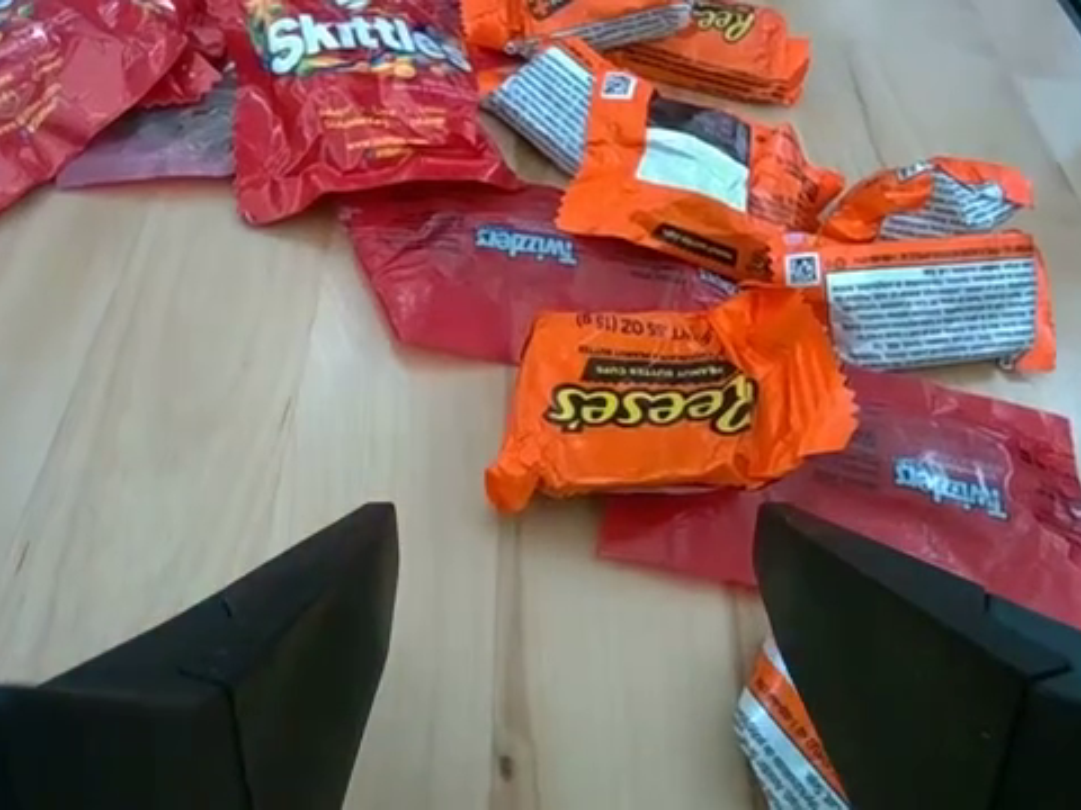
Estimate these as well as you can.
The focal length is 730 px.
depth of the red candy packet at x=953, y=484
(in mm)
In camera coordinates, the red candy packet at x=953, y=484 has a depth of 161 mm.
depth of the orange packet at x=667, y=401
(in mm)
In camera coordinates, the orange packet at x=667, y=401 has a depth of 154 mm.
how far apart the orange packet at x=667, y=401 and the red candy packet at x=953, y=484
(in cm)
A string stretched from the orange packet at x=667, y=401 to the red candy packet at x=953, y=484 would measure 7 cm.
